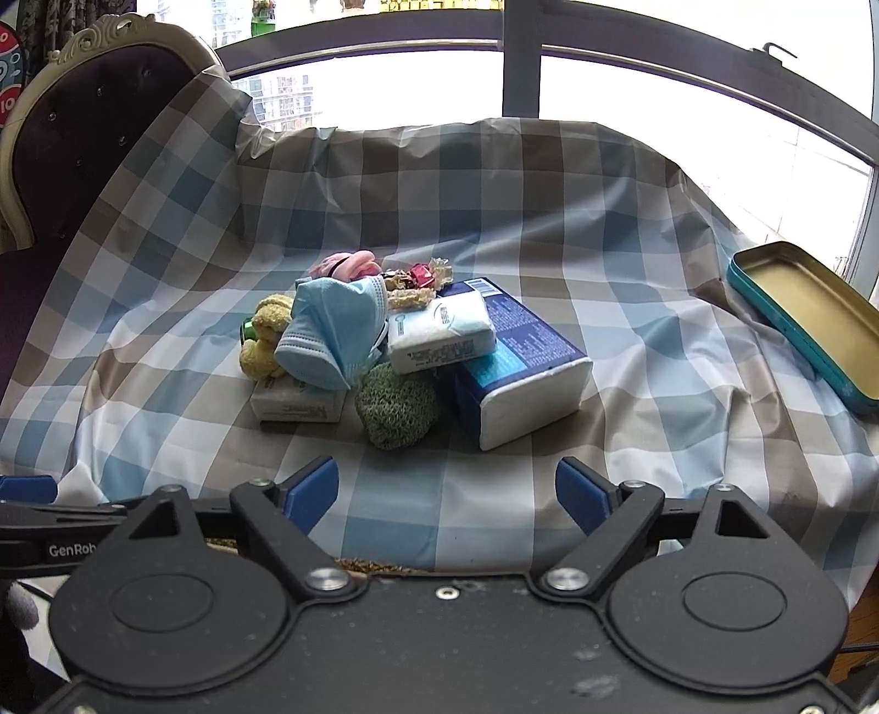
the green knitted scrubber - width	5.9 cm
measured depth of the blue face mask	28.1 cm
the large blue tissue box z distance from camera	29.1 cm
